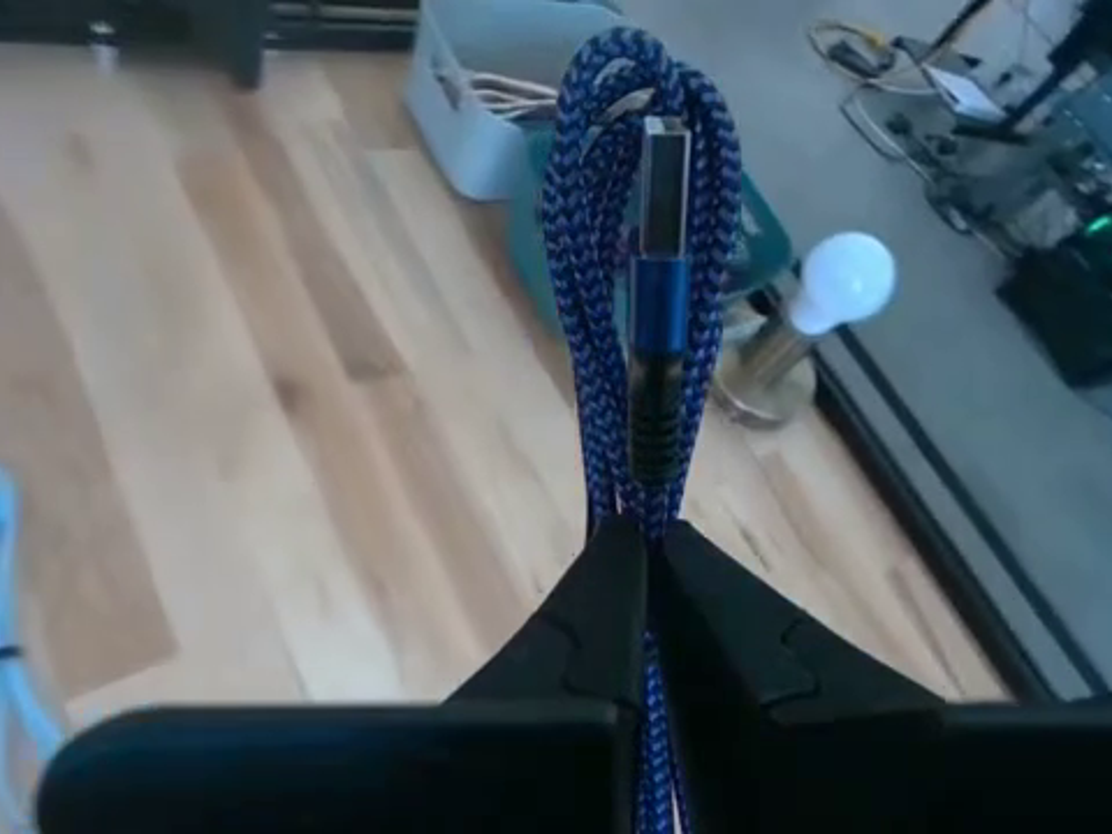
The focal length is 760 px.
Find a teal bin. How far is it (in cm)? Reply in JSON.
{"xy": [763, 258], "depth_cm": 55.2}
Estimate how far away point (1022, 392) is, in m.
2.20
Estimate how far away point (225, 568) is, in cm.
36.6
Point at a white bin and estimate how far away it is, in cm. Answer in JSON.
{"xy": [515, 38], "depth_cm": 60.1}
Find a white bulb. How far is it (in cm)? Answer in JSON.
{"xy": [844, 293], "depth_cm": 49.1}
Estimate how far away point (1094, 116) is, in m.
2.51
